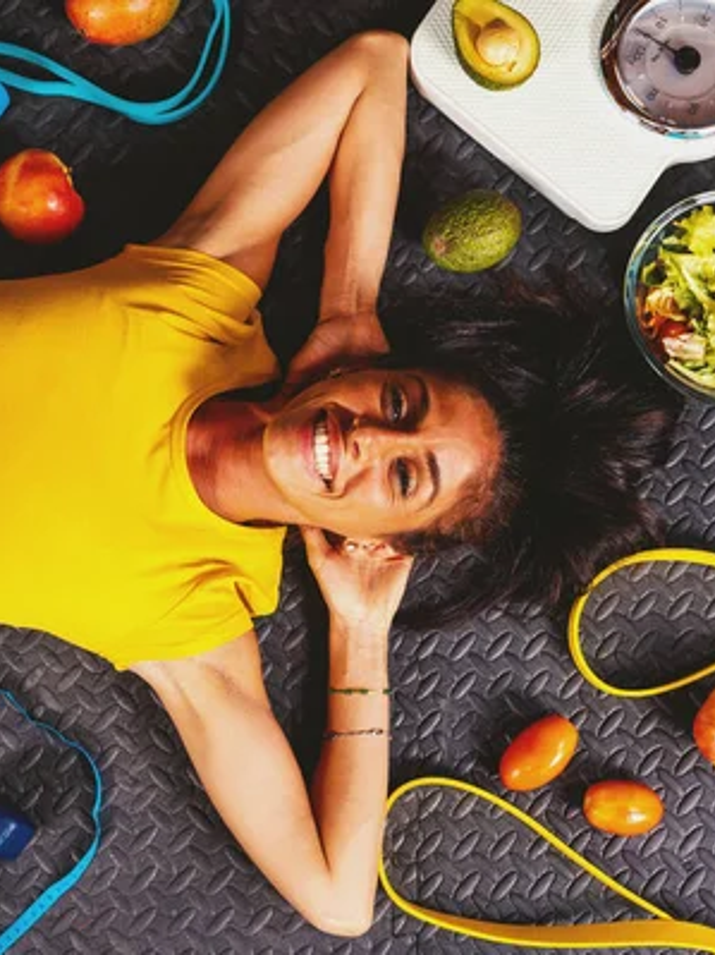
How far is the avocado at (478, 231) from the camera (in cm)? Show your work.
Edges: (423, 231), (522, 231)
Physical span ≈ 10.1 cm
Span in the image = 522 - 423 = 99 px
Focal length ≈ 1220 px
Depth = focal length * physical span / span in the image = 1220 * 10.1 / 99 = 124.5 cm
